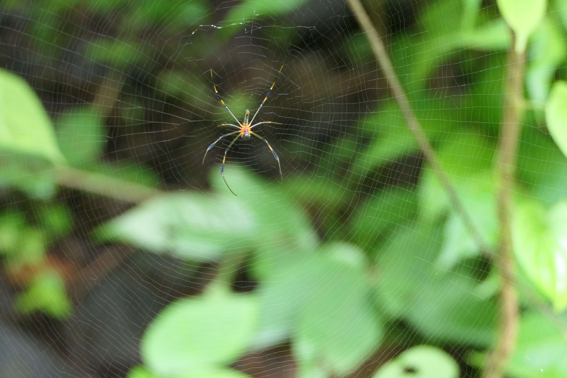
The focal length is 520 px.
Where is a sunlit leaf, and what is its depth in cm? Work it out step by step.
Pixel: (185, 226)
Edge pixels: (98, 232), (257, 225)
Size in the image = √((257 - 98)² + (232 - 225)²) = 159 px
True size ≈ 16.0 cm
Depth = focal length × true size / size in the image = 520 × 16.0 / 159 = 52.3 cm
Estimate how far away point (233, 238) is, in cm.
51.9
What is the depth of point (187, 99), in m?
0.64
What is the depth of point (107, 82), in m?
0.63
